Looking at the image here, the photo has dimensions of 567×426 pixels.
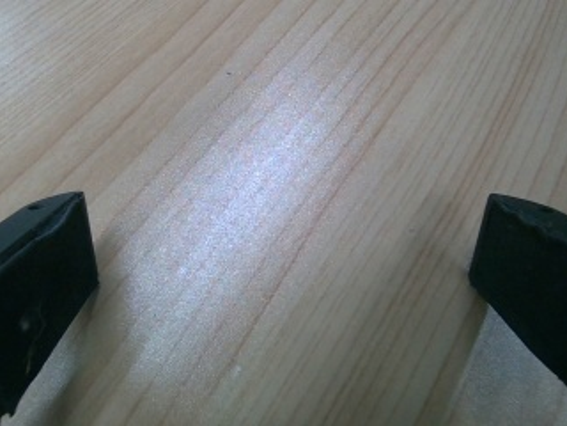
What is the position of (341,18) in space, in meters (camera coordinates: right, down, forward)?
(0.020, -0.066, 0.133)

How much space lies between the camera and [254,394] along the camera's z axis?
0.087 m

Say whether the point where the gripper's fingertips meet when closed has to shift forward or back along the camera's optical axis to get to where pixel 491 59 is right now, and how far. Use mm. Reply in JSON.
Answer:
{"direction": "forward", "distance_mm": 18}

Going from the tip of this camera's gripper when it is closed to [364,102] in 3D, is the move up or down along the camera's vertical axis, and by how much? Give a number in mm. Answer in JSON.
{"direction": "up", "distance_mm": 36}

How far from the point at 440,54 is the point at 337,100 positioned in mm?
40

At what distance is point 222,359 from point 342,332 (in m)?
0.029

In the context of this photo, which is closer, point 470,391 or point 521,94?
point 470,391

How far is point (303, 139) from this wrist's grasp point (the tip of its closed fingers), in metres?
0.024

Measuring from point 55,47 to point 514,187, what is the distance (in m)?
0.147

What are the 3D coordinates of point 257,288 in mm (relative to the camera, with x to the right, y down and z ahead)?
(-7, 19, 96)

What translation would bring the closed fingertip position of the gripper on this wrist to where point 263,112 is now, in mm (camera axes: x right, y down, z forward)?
(-9, -32, 4)

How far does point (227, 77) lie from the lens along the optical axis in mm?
120

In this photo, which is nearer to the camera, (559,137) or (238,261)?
(238,261)

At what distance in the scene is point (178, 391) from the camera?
0.280ft

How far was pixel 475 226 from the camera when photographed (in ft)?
0.350

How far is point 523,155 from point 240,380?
3.99 inches

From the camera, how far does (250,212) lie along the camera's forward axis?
103mm

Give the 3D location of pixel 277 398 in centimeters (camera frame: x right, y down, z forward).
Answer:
(-0.1, 4.2, 8.7)

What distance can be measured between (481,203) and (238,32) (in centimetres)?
9.2

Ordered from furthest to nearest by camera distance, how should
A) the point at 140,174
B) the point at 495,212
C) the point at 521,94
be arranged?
the point at 521,94 > the point at 140,174 > the point at 495,212

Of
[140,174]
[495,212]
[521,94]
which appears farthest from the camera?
[521,94]

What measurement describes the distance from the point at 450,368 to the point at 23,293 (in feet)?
0.298

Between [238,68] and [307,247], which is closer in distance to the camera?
[307,247]

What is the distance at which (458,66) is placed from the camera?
0.420 ft

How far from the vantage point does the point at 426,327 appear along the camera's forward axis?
95mm

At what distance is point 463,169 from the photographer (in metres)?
0.113

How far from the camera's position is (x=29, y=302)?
62 mm
